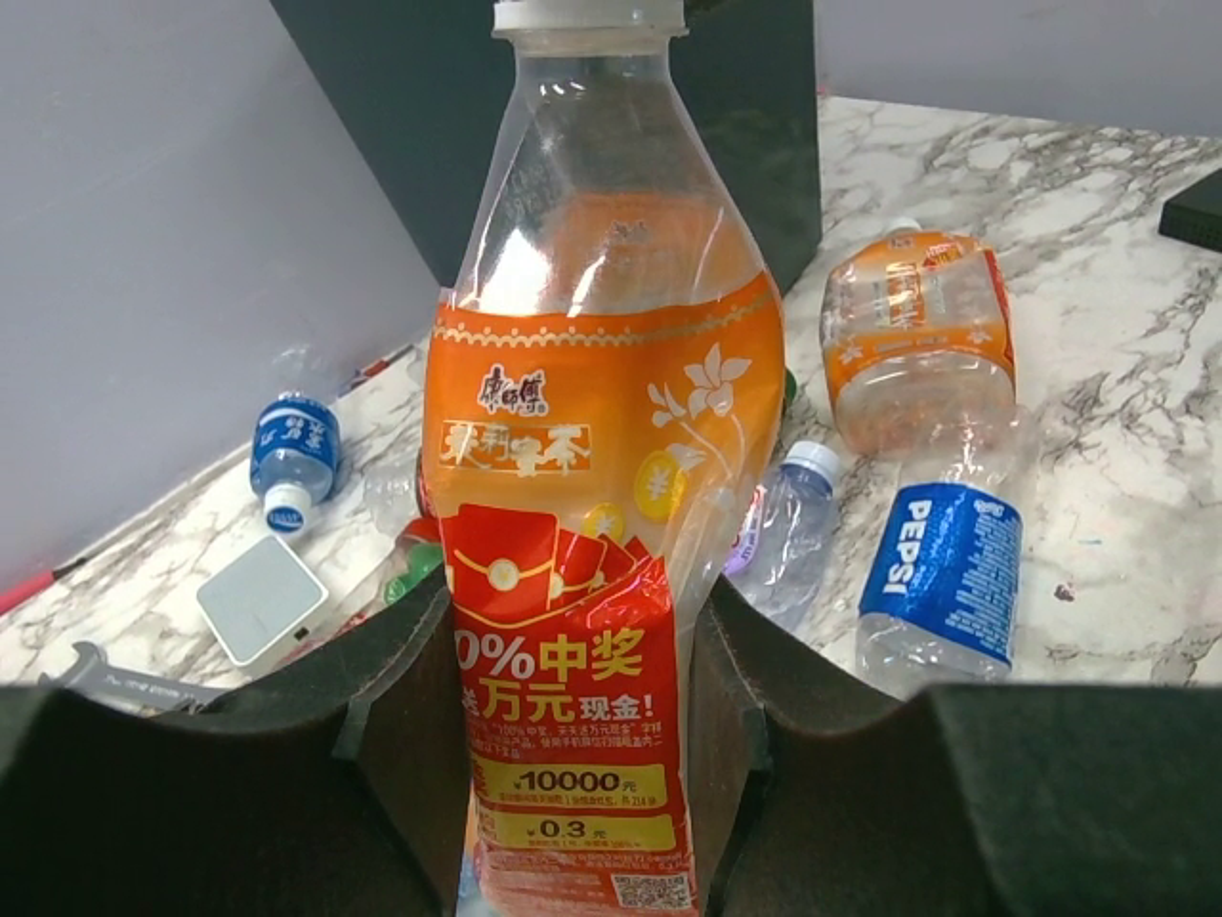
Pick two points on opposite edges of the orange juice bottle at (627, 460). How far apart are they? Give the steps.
Actual size ≈ 5.0 cm
Endpoints: (422, 448), (762, 468)
Apparent size = √((762 − 422)² + (468 − 448)²) = 341 px
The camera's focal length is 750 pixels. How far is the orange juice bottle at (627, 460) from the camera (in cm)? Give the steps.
Depth = focal length × actual size / apparent size = 750 × 5.0 / 341 = 11.0 cm
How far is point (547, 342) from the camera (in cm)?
10.3
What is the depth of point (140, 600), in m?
0.567
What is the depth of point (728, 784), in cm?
7.0
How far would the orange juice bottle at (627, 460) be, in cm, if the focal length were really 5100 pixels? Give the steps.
Depth = focal length × actual size / apparent size = 5100 × 5.0 / 341 = 74.8 cm
